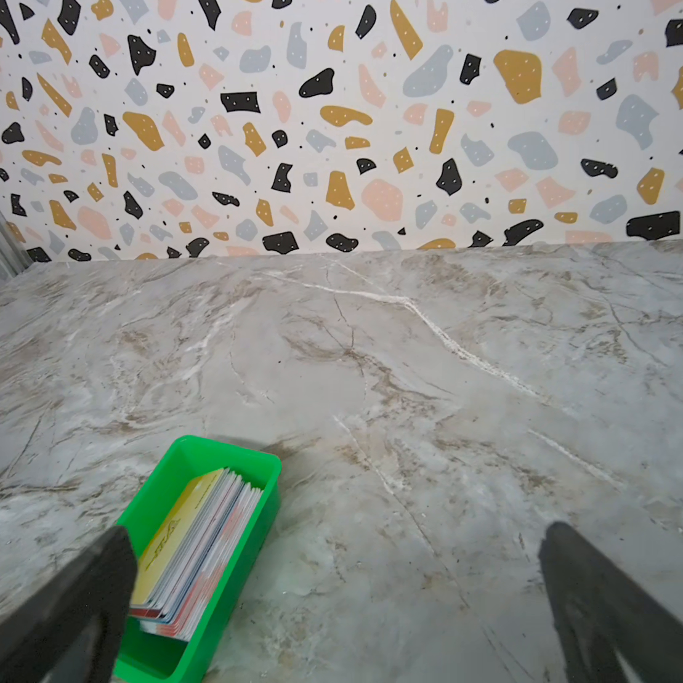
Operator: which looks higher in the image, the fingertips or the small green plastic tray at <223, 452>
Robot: the small green plastic tray at <223, 452>
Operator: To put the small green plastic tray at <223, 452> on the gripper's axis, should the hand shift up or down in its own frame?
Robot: down
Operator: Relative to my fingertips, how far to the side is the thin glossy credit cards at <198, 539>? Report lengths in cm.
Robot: left: 9.1 cm
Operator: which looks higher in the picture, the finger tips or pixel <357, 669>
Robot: the finger tips
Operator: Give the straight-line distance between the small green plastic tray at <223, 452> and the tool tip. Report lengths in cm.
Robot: approximately 23.8 cm
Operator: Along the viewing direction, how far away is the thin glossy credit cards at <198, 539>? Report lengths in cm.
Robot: approximately 26.3 cm
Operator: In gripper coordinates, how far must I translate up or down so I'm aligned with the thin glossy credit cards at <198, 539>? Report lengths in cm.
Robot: down: 15.0 cm
